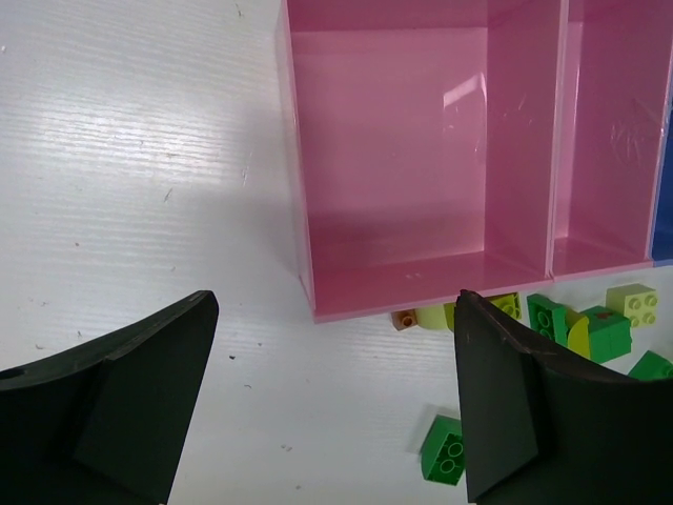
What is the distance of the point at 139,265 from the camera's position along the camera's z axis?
0.889 ft

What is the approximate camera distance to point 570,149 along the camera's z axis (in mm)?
312

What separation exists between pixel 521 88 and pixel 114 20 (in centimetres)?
24.5

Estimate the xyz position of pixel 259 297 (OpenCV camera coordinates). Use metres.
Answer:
(-0.055, 0.029, 0.293)

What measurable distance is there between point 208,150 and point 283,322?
5.07 inches

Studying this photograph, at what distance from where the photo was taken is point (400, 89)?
0.905 feet

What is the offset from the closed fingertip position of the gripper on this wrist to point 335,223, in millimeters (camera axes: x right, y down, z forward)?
(6, -39, 139)

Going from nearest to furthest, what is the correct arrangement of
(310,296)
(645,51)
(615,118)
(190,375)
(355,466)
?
(190,375) → (310,296) → (645,51) → (615,118) → (355,466)

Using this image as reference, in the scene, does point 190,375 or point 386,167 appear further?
point 386,167

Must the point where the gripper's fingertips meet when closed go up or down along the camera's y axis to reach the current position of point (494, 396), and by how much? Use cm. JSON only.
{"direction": "down", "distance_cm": 1.7}

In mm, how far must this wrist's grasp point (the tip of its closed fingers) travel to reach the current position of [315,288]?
118

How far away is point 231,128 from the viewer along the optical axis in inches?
10.34

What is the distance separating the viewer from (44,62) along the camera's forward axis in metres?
0.234

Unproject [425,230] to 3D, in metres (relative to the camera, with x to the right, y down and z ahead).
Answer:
(0.065, -0.019, 0.304)

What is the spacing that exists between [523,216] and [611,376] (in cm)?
20.8

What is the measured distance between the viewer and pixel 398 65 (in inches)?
10.69

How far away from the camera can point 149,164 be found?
0.847ft

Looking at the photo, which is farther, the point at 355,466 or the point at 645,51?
the point at 355,466

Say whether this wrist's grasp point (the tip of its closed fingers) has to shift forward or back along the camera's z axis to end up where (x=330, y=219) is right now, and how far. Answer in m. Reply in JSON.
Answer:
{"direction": "forward", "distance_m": 0.138}

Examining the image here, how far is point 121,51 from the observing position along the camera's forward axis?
24.0cm

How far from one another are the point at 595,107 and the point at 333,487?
0.357 m

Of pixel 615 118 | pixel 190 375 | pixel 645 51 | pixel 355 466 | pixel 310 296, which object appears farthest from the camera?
pixel 355 466

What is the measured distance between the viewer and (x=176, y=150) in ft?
0.850

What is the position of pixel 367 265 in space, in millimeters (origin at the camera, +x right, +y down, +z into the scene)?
(22, 7, 301)

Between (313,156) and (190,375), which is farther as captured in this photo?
(313,156)

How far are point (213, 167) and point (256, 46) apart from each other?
0.079 meters

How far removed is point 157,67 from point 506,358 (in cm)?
25.2
